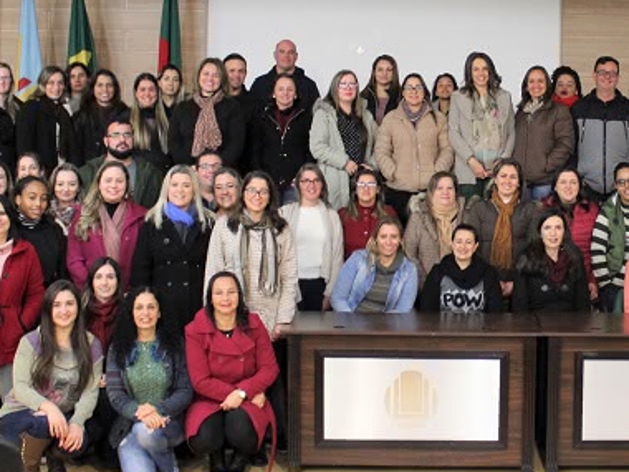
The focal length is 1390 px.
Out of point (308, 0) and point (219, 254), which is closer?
point (219, 254)

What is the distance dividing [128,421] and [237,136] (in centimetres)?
219

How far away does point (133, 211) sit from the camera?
23.4 feet

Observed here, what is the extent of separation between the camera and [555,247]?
7137 mm

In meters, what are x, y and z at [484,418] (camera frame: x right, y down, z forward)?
(0.80, 0.86, 6.54)

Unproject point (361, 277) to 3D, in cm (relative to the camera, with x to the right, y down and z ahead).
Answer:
(24, 21, 718)

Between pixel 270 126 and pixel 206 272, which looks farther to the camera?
pixel 270 126

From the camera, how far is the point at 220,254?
22.6ft

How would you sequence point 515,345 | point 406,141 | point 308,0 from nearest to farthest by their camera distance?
point 515,345 < point 406,141 < point 308,0

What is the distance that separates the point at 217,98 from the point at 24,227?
1823 millimetres

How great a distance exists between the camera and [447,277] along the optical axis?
713 cm

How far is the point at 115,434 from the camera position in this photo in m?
6.53

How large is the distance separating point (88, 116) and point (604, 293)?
10.8ft

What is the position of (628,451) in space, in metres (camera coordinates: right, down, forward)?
(1.49, 1.02, 6.52)

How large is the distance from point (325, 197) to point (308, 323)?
3.09 feet

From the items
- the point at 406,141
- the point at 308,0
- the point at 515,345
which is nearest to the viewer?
the point at 515,345

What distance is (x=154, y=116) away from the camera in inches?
330

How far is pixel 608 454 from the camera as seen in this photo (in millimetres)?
6523

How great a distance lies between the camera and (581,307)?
7.21 meters

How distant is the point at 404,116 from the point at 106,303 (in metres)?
2.37

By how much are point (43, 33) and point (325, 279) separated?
468 centimetres

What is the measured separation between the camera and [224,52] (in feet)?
36.2

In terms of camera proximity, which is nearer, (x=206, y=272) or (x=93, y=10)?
(x=206, y=272)
